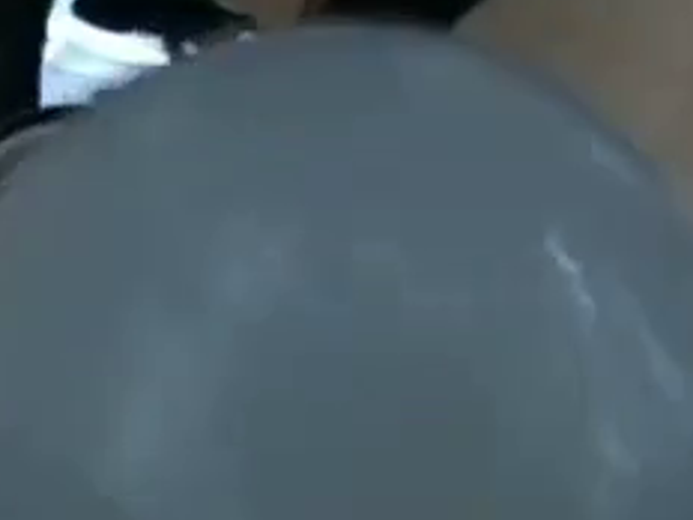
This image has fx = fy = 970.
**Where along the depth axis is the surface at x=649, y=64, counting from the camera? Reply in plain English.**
The surface at x=649, y=64 lies at roughly 21.8 centimeters from the camera.

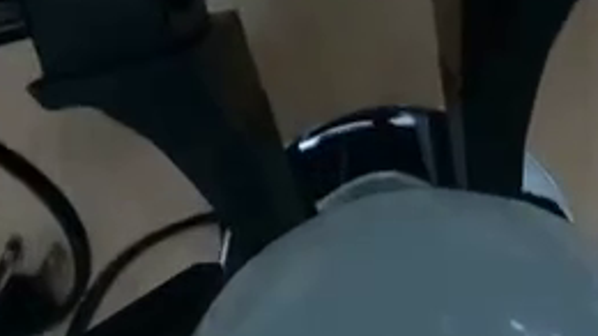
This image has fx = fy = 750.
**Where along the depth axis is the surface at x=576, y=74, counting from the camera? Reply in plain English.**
The surface at x=576, y=74 lies at roughly 20.8 centimeters from the camera.

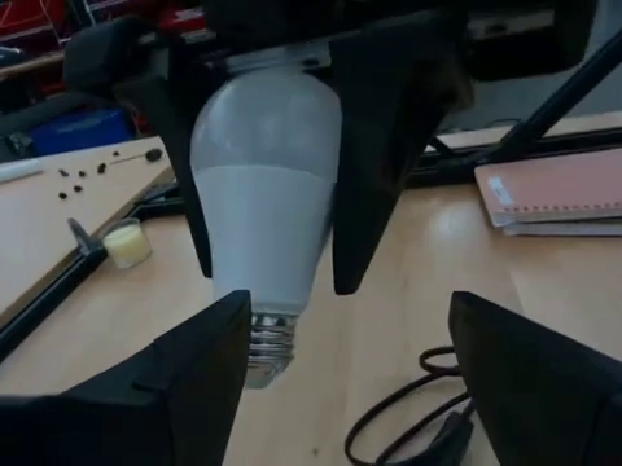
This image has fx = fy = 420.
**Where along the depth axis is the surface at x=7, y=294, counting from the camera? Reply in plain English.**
The surface at x=7, y=294 lies at roughly 50.7 centimeters from the camera.

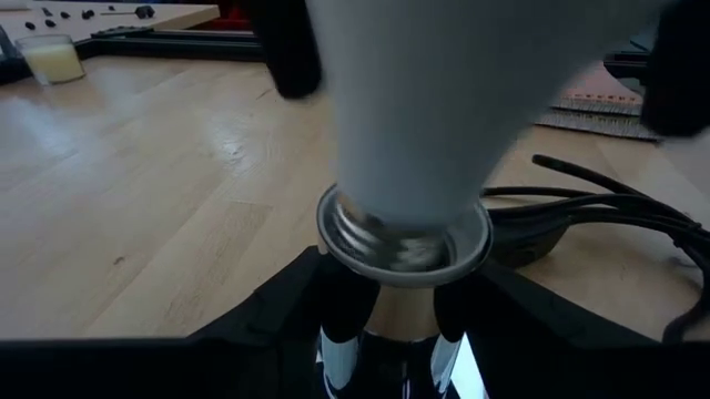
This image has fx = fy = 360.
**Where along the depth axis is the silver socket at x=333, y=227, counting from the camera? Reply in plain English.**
The silver socket at x=333, y=227 lies at roughly 8.4 centimeters from the camera.

